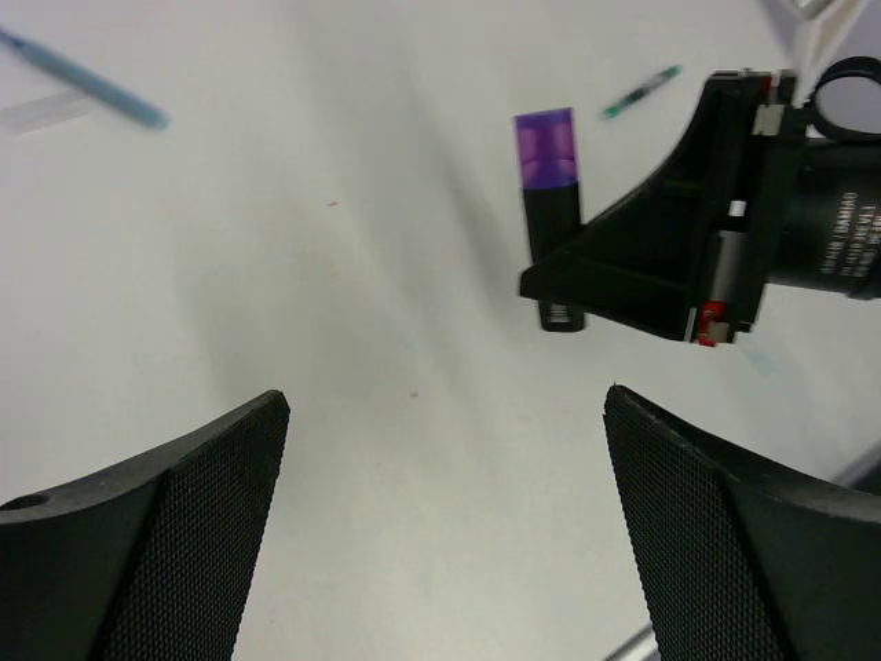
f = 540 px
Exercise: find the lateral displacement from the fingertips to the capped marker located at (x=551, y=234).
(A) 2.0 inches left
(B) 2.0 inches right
(B) 2.0 inches right
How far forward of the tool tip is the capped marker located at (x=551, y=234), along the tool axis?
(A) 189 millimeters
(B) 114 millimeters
(B) 114 millimeters
